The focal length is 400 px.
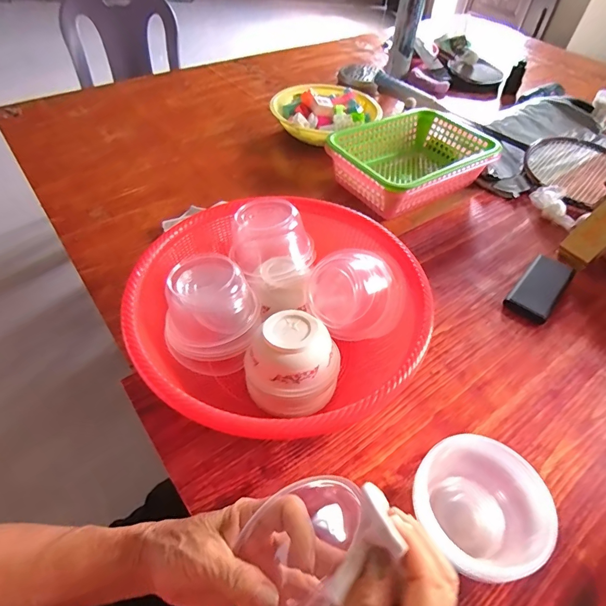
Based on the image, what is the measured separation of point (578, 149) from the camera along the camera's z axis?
89.7 centimetres

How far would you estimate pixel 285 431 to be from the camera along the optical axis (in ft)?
1.172

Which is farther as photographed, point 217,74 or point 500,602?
point 217,74

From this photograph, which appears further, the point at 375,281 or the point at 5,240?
the point at 5,240

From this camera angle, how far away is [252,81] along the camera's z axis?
117.2 cm

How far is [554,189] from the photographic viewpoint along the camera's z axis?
2.543 feet

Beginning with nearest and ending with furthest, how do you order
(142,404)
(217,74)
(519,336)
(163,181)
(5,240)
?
1. (142,404)
2. (519,336)
3. (163,181)
4. (217,74)
5. (5,240)

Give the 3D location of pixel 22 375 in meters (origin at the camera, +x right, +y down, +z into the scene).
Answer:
(-0.768, 0.198, 1.093)

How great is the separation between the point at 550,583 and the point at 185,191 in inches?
31.32

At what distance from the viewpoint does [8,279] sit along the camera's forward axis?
1.347 meters

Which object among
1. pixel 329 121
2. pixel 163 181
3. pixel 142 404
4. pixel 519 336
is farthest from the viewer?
pixel 329 121

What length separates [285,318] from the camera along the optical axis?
0.471 m

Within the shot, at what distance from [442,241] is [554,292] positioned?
7.72 inches

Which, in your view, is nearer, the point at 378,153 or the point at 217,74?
the point at 378,153

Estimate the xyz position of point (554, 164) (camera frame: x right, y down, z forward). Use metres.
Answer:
(0.546, -0.302, 0.867)

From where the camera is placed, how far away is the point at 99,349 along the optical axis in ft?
3.762

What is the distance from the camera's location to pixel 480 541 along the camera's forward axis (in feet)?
1.292

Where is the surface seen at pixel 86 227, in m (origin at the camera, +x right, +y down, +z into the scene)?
(-0.381, -0.132, 0.701)

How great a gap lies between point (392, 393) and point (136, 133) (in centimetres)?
84.9

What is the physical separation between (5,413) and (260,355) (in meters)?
0.950

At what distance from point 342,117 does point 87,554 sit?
35.46 inches

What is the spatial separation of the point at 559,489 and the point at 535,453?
0.042 meters

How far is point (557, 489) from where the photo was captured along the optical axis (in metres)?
0.444
